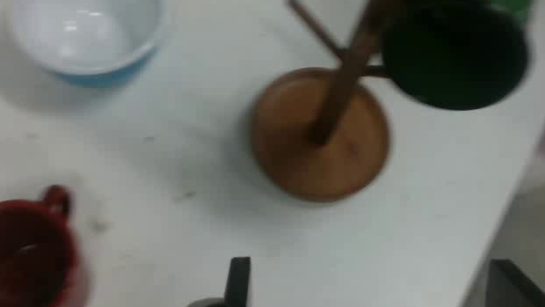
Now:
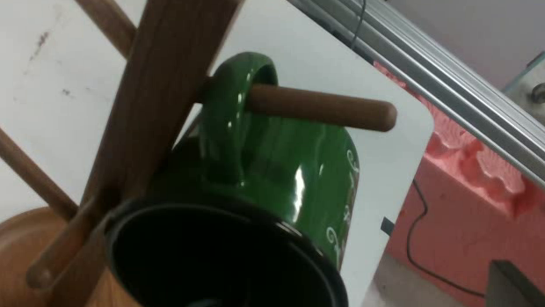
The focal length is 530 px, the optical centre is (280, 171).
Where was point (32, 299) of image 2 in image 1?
[296, 129]
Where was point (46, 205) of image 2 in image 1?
[292, 70]
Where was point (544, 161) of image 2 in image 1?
out of view
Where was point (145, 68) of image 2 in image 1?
out of view
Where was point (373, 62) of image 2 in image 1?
out of view
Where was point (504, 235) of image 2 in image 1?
out of view
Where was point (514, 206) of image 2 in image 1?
out of view
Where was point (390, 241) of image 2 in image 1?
out of view
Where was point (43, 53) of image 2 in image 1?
out of view
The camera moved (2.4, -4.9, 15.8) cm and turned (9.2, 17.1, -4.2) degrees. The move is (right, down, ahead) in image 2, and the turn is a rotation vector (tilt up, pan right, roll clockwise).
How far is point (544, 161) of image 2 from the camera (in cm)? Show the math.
Same point in image 1: out of view, so can't triangulate
Depth by eye ~ 87.8 cm
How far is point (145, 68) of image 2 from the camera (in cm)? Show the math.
Same point in image 1: out of view, so can't triangulate
Depth by eye ~ 15.9 cm
